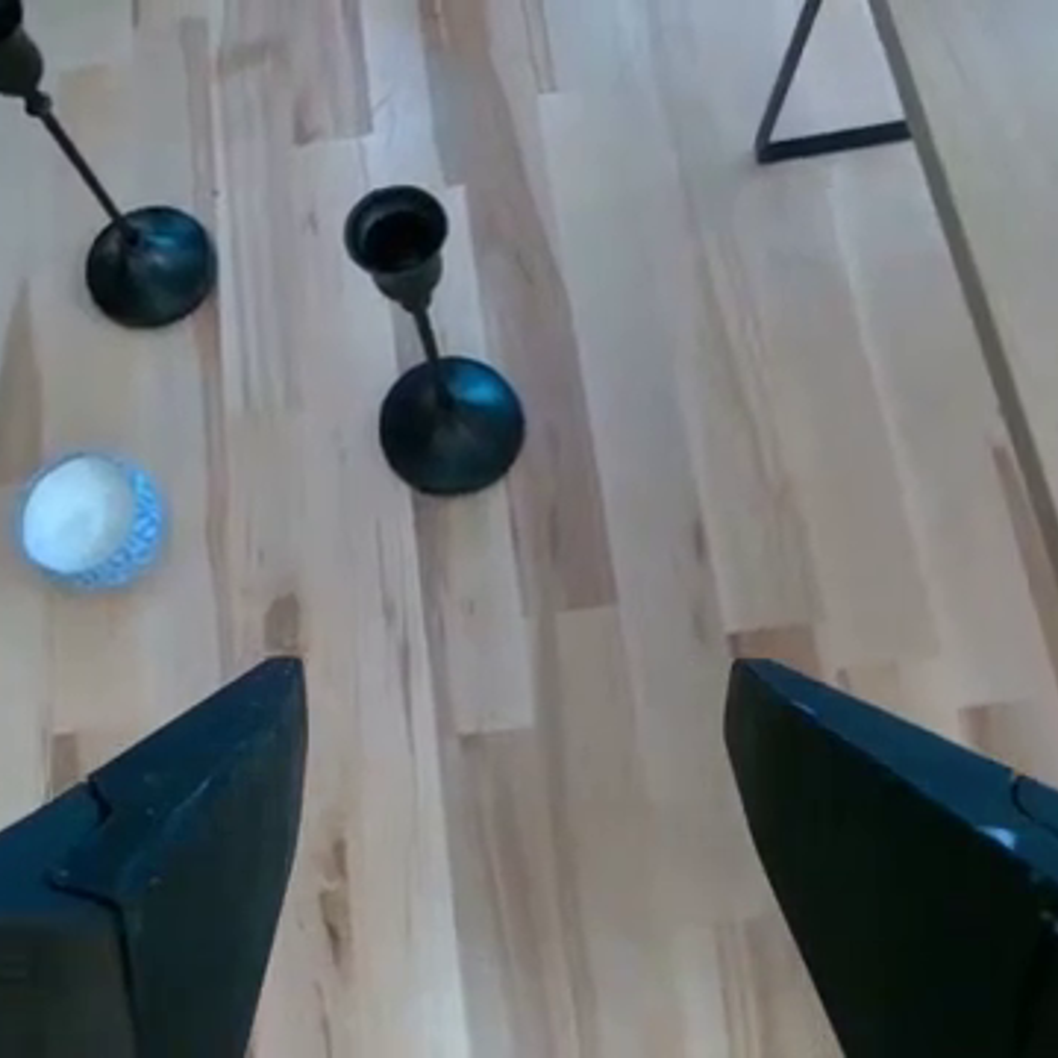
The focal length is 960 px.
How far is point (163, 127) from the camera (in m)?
0.525
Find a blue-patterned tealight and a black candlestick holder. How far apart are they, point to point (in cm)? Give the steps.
Blue-patterned tealight: at (89, 501), depth ≈ 43.7 cm
Black candlestick holder: at (154, 254), depth ≈ 47.8 cm
Offset across the image ≈ 12.7 cm
Depth offset = 47.8 - 43.7 = 4.1 cm
Straight-line distance = √(offset across the image² + depth offset²) = √(12.7² + 4.1²) = 13.3 cm
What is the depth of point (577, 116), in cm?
50.4
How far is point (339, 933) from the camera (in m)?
0.404
